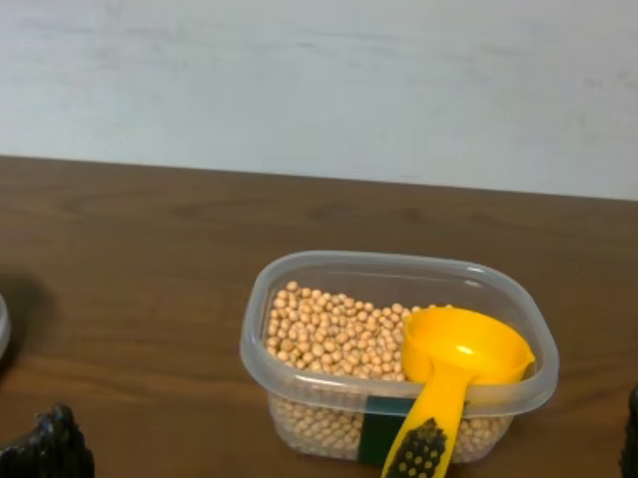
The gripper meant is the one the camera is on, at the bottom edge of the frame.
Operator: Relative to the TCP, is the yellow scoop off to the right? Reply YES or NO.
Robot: YES
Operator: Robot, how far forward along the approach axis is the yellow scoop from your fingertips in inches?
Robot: Estimated 7.1 inches.
